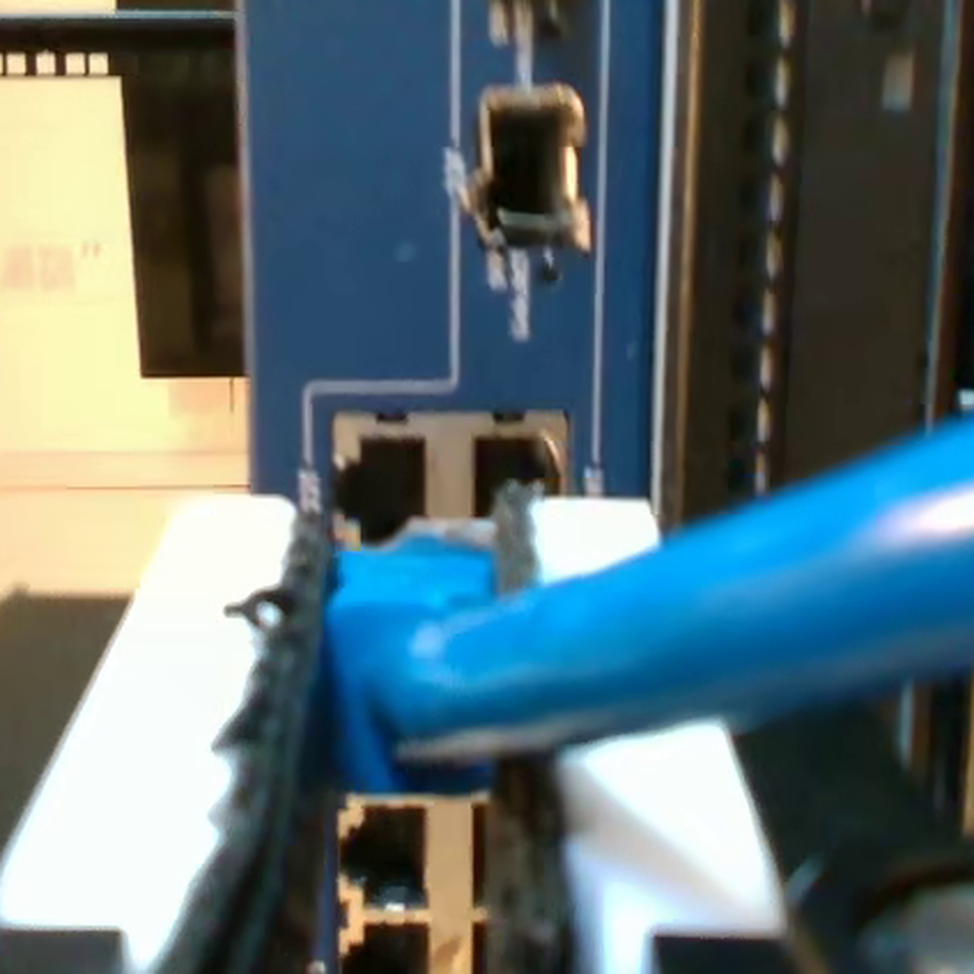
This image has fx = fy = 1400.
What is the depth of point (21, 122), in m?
2.112
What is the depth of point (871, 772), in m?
0.075
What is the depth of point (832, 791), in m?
0.074
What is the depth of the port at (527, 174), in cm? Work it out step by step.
True size ≈ 1.6 cm
Endpoints: (525, 88), (529, 247)
Size in the image = √((529 − 525)² + (247 − 88)²) = 159 px
Distance = focal length × true size ÷ size in the image = 1400 × 1.6 ÷ 159 = 14.1 cm
